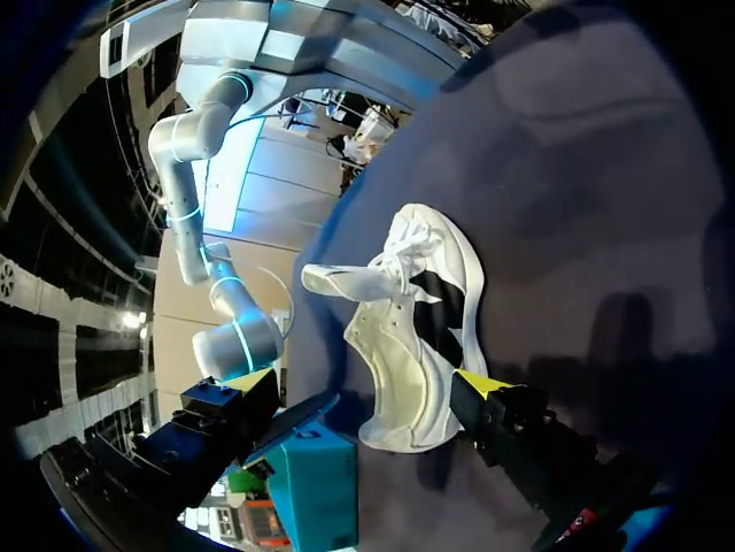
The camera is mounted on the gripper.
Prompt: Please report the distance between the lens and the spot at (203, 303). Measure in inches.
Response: 74.0

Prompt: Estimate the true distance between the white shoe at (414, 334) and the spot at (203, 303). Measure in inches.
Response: 89.8

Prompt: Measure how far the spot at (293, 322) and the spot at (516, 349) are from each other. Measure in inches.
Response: 35.9

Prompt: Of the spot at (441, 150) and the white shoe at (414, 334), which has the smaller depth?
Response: white shoe at (414, 334)

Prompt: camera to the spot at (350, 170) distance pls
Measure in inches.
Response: 105.6

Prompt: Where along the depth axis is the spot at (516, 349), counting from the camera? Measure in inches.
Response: 7.6

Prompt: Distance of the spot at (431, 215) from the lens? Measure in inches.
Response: 10.5

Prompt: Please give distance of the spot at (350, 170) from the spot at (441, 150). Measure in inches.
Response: 103.2

